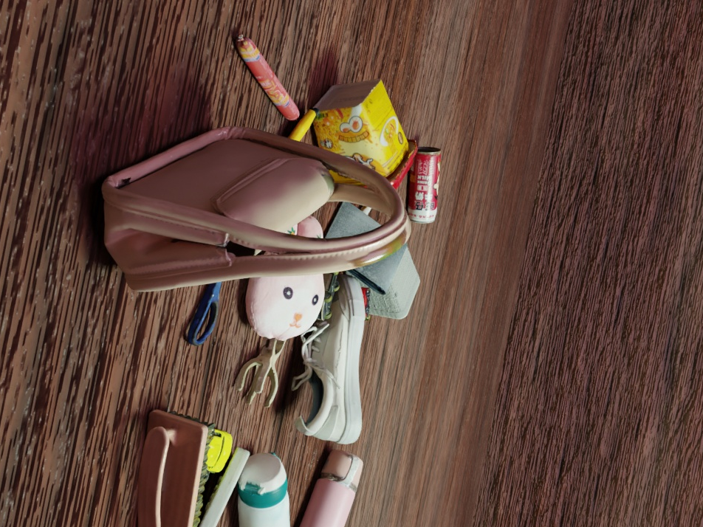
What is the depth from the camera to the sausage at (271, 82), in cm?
73.3
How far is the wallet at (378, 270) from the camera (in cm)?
97.3
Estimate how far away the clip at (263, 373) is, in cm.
83.3
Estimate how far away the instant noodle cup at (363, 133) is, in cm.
87.8
